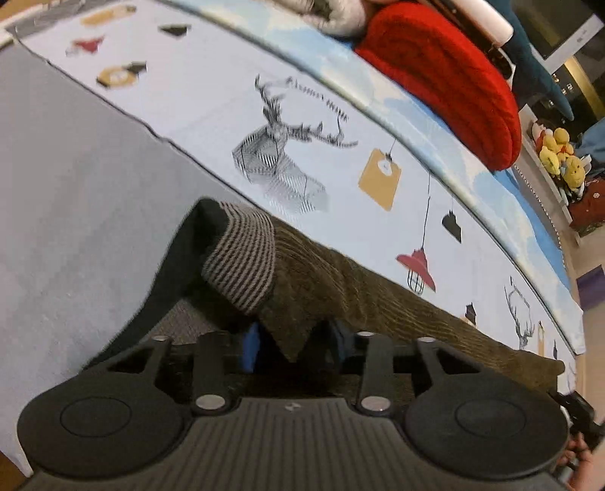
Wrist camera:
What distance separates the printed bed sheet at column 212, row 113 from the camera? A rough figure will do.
30 cm.
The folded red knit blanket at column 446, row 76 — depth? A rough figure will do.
53 cm or so.
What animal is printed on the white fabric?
Deer
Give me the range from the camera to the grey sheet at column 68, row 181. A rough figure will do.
Its depth is about 19 cm.
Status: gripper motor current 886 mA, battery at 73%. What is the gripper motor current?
886 mA
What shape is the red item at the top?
Rounded and puffy
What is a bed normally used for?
Sleeping
